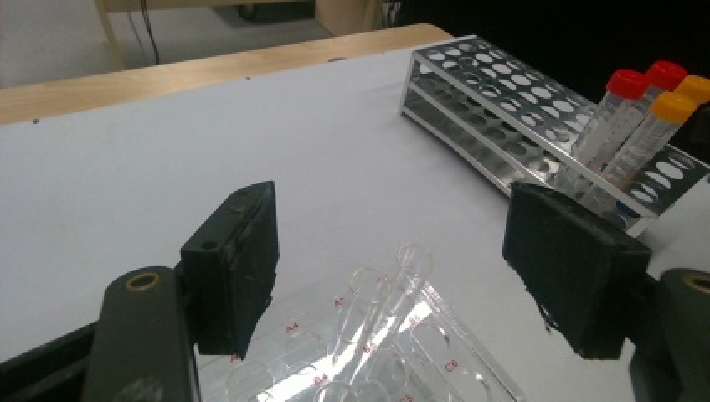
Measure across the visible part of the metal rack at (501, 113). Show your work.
Real size ≈ 24.2 cm
Edges: (410, 68), (664, 212)
Size in the image = √((664 - 410)² + (212 - 68)²) = 292 px
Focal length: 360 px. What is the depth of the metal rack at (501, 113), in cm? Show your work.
Distance = focal length × real size / size in the image = 360 × 24.2 / 292 = 29.8 cm
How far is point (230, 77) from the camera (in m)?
0.449
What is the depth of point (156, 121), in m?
0.342
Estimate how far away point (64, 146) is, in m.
0.304
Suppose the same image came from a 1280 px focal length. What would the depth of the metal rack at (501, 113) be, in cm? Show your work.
Distance = focal length × real size / size in the image = 1280 × 24.2 / 292 = 106.1 cm
